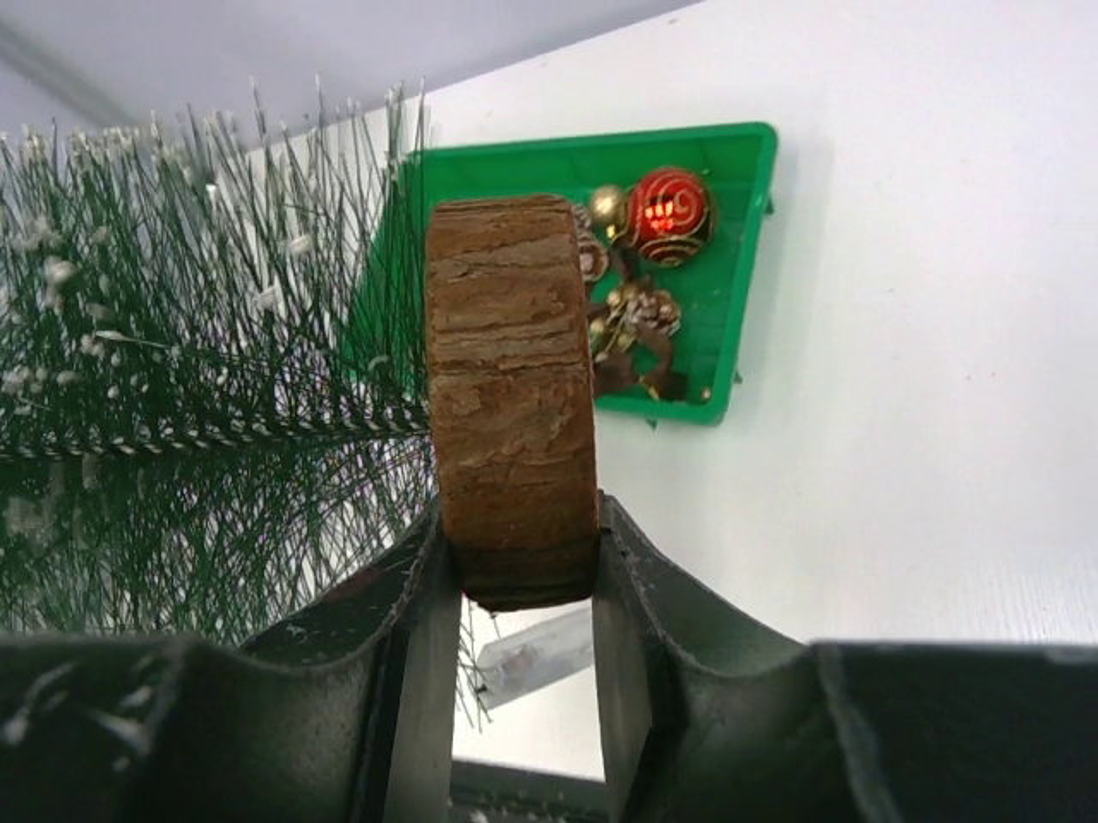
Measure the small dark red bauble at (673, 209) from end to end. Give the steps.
Real size ≈ 7.1 cm
Endpoints: (638, 252), (698, 180)
Size in pixels = √((698 − 638)² + (252 − 180)²) = 94 px
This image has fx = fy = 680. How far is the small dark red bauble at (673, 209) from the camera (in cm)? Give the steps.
Distance = focal length × real size / size in pixels = 680 × 7.1 / 94 = 51.4 cm
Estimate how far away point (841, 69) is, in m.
0.571
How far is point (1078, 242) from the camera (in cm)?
45.4
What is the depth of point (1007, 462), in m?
0.430
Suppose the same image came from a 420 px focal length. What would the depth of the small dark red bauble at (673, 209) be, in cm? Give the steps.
Distance = focal length × real size / size in pixels = 420 × 7.1 / 94 = 31.7 cm
